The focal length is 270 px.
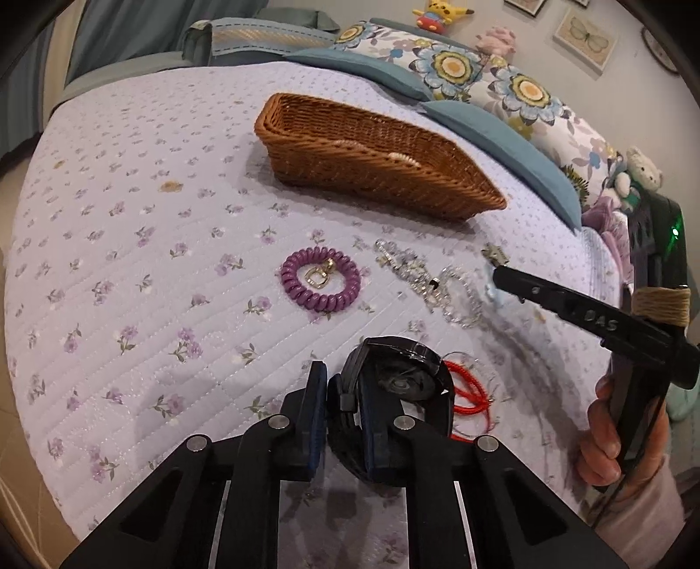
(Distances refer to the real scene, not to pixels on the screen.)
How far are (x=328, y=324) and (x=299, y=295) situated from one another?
0.025 m

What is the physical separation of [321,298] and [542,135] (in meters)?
1.037

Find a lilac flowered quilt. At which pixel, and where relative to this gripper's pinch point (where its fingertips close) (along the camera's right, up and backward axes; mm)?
[131,263], offset (-138, 58, -4)

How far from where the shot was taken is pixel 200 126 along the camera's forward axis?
0.279 meters

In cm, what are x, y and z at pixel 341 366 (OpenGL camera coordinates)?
(-0.2, -3.7, -14.7)

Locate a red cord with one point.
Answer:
[470,392]

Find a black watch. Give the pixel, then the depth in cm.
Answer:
[402,377], 13.1 cm

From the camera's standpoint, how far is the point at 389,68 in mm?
678

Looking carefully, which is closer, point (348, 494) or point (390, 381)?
point (348, 494)

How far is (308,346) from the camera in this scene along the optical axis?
5.83 inches

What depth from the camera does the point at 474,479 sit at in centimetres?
5.8

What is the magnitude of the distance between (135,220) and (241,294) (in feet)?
0.372

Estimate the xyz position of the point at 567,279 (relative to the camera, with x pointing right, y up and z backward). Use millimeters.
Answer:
(383, 33, -347)

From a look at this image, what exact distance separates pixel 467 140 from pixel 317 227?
0.751m

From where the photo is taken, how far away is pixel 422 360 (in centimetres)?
12.3

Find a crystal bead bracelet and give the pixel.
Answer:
(430, 285)

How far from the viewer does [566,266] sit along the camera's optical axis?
43.9 cm

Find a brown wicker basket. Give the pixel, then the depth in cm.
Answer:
(437, 175), 23.2 cm

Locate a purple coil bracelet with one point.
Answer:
[321,285]

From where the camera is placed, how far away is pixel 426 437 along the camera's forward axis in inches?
2.72

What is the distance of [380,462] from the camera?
0.065 metres

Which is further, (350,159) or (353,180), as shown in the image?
(353,180)

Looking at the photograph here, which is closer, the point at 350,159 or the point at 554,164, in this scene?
the point at 350,159
